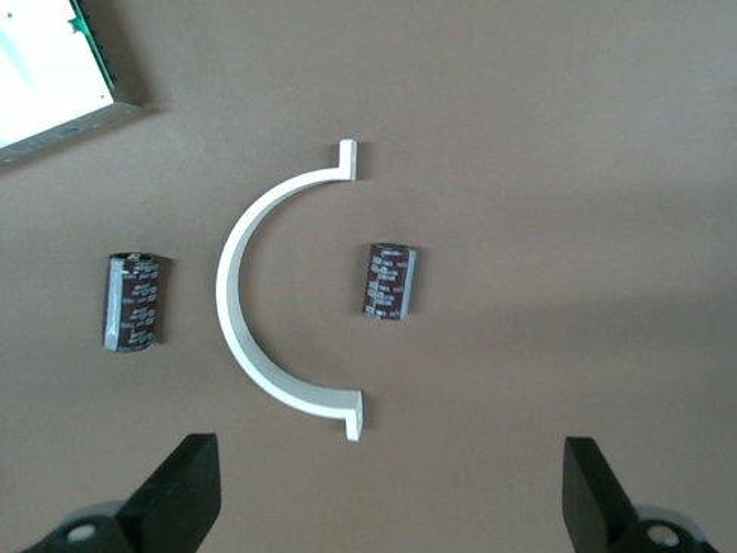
Tell me how long the cylindrical capacitor at (132, 271) is, end to end. -> About 6.4 centimetres, I think.
In this picture, how far from the camera is the cylindrical capacitor at (132, 271)? -> Maybe 37.3 centimetres.
